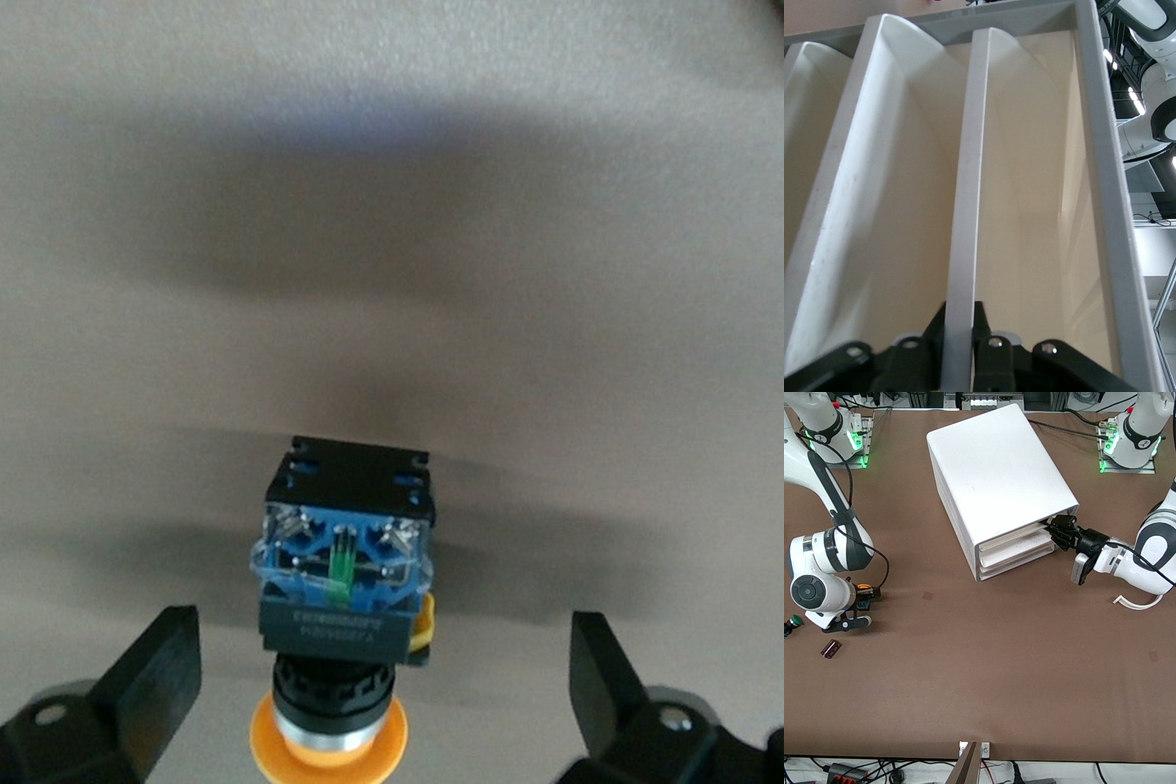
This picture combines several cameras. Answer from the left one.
1. How far left or right should I steer the arm to line up with the button near (343, 606)?
0.008 m left.
2. Should the gripper go up or down in the onboard camera view so it's aimed squarely at the button near (343, 606)?
[A] up
[B] down
[A] up
3. Estimate how far from the lens the button near (343, 606) is.
[A] 0.132 m
[B] 0.271 m
[C] 0.064 m
[A] 0.132 m
